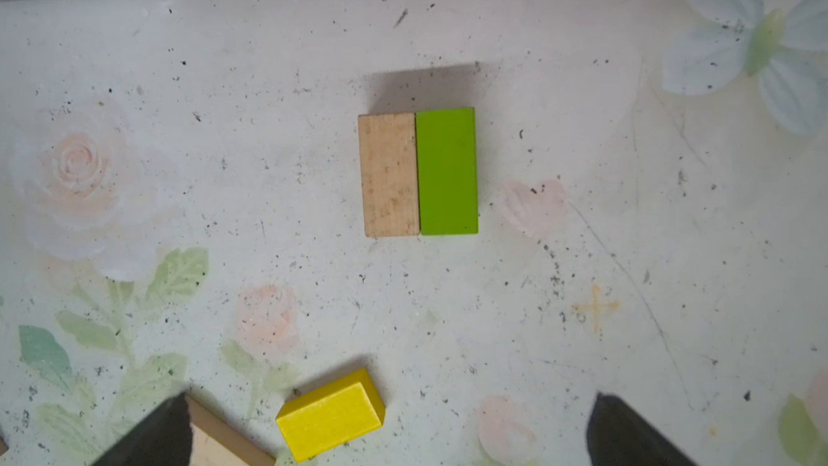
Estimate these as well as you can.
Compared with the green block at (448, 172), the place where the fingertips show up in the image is lower.
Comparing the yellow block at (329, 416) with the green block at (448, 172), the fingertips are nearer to the green block.
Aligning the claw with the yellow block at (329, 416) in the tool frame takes 3.4 cm to the left and 14.1 cm down.
